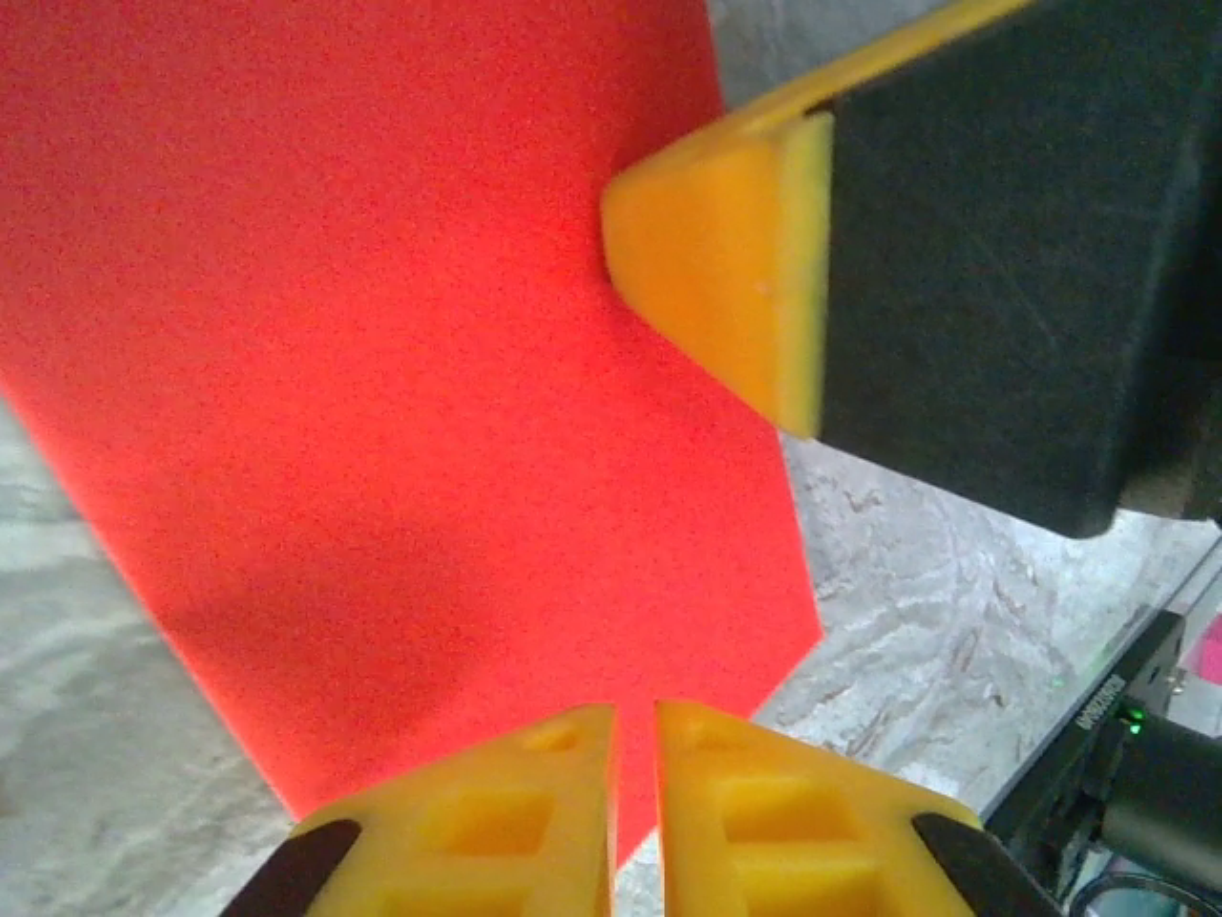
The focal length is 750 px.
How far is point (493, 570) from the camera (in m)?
0.10
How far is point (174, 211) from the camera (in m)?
0.07
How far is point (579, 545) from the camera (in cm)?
11.4
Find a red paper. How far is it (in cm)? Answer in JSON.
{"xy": [409, 488], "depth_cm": 9.4}
